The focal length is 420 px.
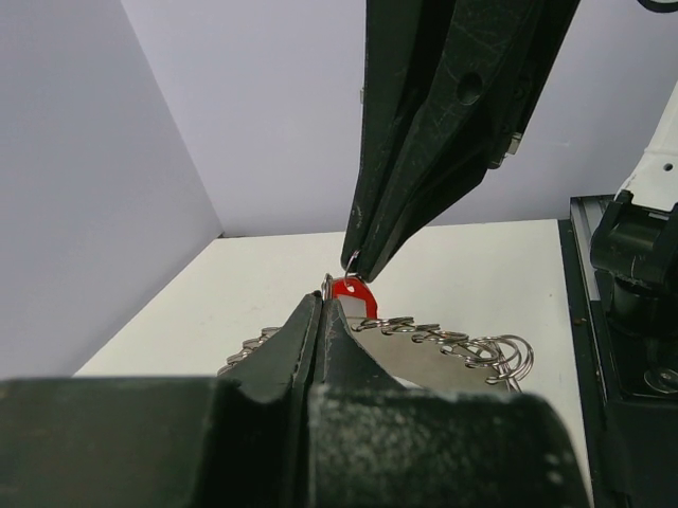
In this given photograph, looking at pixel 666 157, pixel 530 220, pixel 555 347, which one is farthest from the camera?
pixel 530 220

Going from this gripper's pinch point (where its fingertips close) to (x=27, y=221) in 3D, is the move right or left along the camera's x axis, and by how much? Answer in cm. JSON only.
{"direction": "left", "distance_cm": 45.6}

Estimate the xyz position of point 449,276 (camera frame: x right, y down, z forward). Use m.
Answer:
(0.166, 0.026, 0.613)

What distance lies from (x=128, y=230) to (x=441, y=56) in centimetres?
76.6

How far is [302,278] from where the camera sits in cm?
71.6

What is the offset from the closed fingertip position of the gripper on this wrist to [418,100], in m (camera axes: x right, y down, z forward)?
(0.035, -0.075, 0.002)

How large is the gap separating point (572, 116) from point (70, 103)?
79.1 centimetres

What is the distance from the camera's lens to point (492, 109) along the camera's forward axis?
157mm

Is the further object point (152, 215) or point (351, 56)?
point (152, 215)

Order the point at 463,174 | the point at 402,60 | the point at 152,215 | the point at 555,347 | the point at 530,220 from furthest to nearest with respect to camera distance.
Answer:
the point at 152,215, the point at 530,220, the point at 555,347, the point at 463,174, the point at 402,60

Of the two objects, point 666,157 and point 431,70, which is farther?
point 666,157

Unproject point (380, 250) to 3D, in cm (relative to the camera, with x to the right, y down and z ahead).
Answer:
(1.7, -0.3, 16.2)

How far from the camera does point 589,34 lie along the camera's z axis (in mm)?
557

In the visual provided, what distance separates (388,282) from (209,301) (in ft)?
1.055

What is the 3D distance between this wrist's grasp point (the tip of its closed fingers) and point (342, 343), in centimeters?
5.1

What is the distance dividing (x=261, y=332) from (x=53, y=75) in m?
0.518

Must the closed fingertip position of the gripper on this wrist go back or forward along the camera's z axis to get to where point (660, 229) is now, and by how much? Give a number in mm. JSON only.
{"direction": "forward", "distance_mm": 205}

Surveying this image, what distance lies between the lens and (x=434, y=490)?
0.029 metres

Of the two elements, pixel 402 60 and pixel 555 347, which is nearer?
pixel 402 60

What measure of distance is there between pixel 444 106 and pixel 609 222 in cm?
33.2

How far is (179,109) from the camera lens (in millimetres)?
853

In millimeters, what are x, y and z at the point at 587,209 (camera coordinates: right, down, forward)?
(402, -80, 663)

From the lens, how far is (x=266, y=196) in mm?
908

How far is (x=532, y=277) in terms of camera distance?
22.16 inches

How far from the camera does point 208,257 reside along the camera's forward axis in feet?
2.914

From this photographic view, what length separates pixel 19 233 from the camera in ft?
1.979
